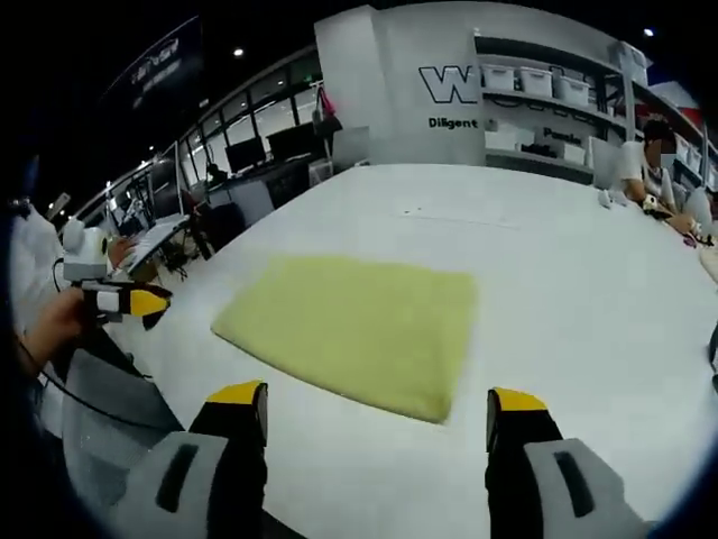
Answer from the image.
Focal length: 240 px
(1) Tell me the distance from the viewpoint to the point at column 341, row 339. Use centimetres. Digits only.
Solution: 27.9
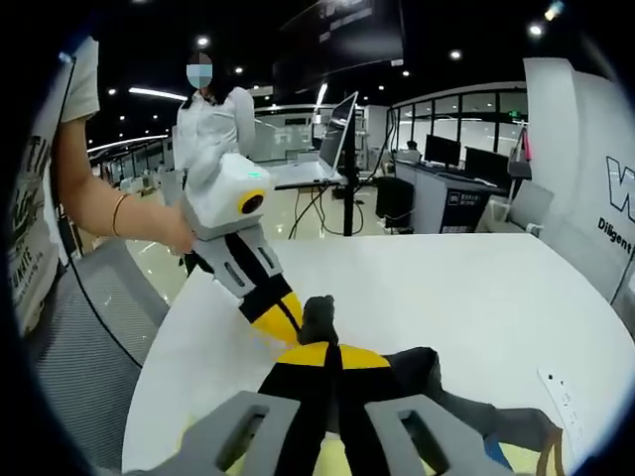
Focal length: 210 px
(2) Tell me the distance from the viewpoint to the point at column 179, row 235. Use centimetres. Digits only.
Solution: 16.3
